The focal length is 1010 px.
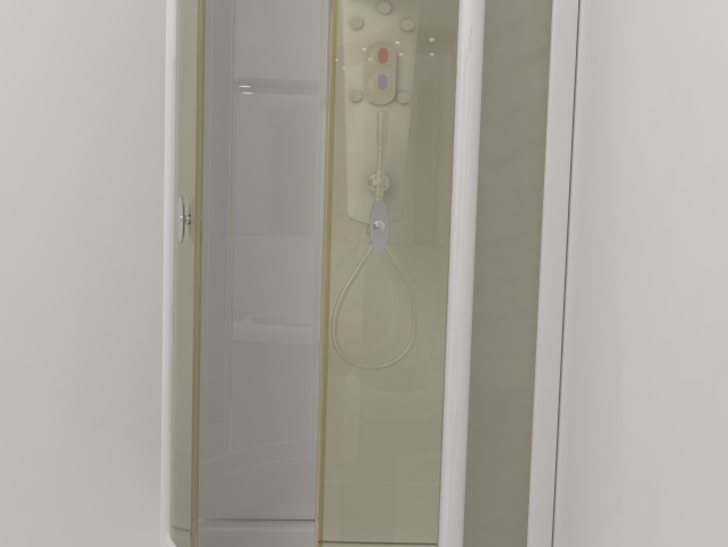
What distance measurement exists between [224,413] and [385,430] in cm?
97

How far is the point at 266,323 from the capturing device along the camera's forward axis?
9.71ft

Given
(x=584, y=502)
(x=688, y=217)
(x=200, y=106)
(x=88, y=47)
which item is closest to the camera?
(x=688, y=217)

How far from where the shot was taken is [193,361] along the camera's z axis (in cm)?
238

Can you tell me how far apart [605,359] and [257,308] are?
1340mm

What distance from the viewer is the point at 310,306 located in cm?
296

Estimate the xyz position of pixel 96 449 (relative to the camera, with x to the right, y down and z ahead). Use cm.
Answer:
(-78, 52, 297)

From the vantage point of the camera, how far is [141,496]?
2.99 metres

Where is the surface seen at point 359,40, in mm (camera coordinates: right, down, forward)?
(-9, -471, 2084)

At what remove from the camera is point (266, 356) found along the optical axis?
117 inches

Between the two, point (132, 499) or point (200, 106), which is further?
point (132, 499)

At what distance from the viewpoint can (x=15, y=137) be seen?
9.57 feet

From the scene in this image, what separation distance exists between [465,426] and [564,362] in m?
0.25

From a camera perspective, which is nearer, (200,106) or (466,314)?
(466,314)

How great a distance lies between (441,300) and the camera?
210 cm

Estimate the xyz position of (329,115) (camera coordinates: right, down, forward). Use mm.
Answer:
(-70, -324, 2103)

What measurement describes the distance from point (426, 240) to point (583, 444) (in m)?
0.52

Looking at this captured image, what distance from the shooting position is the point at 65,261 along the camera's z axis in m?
2.94

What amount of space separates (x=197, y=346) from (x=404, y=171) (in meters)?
0.68

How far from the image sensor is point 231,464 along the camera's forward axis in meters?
2.97

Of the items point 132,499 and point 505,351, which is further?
point 132,499

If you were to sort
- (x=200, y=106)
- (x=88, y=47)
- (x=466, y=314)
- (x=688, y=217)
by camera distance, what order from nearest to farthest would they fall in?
(x=688, y=217)
(x=466, y=314)
(x=200, y=106)
(x=88, y=47)

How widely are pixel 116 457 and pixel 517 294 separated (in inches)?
56.8
